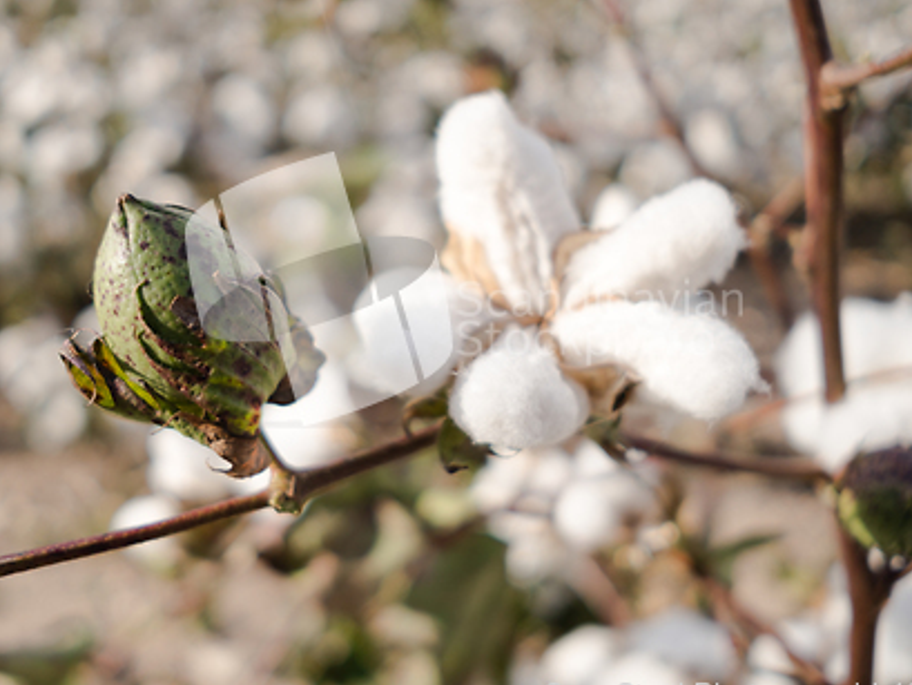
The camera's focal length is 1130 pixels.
[request] What's the range from the camera to the thin twig seen at [730, 460]? Tell me briefly.
[reply] 222 mm, roughly.
[request] what depth is the spot at pixel [654, 326] at
Tell me briefly.
[reply] Looks like 175 mm.
[request] What depth does the camera see the spot at pixel [192, 280] at? Tell me briefly.
[reply] 157 mm, roughly.
[request] I want to know how far the thin twig seen at [730, 460] is from the spot at pixel [192, 280]. Answer in a sentence.
[reply] It comes to 117 mm.
